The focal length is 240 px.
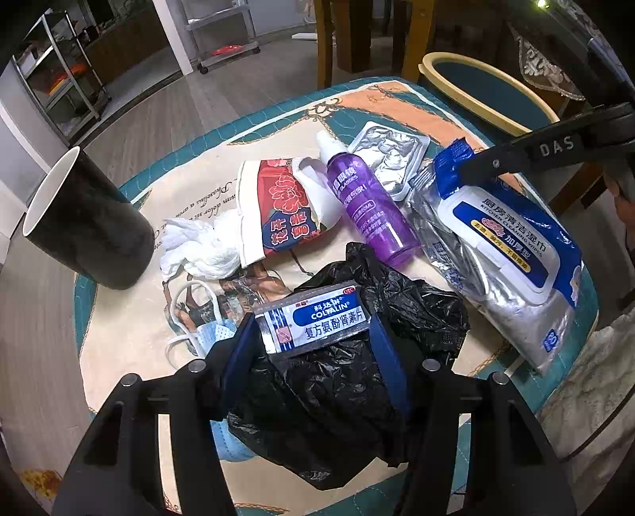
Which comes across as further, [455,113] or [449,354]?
[455,113]

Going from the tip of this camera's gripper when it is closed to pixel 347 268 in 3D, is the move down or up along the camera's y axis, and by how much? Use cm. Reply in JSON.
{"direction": "up", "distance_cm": 3.0}

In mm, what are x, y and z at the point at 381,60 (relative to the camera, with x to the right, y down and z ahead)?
(292, -877, 776)

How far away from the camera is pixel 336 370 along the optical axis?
0.10 m

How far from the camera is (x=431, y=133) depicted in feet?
0.70

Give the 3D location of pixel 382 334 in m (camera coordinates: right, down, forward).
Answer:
(0.027, 0.030, 0.092)

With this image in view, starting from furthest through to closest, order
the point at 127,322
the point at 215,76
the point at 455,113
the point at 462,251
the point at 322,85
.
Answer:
the point at 215,76 → the point at 322,85 → the point at 455,113 → the point at 127,322 → the point at 462,251

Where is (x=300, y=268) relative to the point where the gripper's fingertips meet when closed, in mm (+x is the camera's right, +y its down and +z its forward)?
(-10, -29, 38)

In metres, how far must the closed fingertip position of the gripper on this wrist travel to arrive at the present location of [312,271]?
0.04

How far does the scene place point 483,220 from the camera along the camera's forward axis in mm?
135

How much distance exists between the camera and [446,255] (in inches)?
5.81

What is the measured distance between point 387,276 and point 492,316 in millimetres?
77

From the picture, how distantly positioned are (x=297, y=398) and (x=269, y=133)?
241mm

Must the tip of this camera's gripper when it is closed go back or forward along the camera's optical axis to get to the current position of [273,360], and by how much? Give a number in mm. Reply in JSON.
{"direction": "back", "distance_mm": 32}

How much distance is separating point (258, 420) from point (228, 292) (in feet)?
0.33

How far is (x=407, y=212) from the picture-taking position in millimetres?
168

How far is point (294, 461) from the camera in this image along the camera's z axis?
7.5 centimetres

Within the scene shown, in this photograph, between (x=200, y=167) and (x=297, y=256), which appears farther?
(x=200, y=167)

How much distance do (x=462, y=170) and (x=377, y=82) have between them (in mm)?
203

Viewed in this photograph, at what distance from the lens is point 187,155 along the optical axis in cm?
23.0

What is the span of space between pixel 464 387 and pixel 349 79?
936 mm

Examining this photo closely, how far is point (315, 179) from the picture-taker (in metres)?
0.17

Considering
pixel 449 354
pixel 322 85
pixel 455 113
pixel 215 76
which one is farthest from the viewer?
pixel 215 76

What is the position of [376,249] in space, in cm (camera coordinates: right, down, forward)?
(3.8, -0.6, 14.9)

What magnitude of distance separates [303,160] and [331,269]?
0.09m

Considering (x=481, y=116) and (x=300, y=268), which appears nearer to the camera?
(x=300, y=268)

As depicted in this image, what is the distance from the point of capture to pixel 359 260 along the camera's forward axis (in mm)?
136
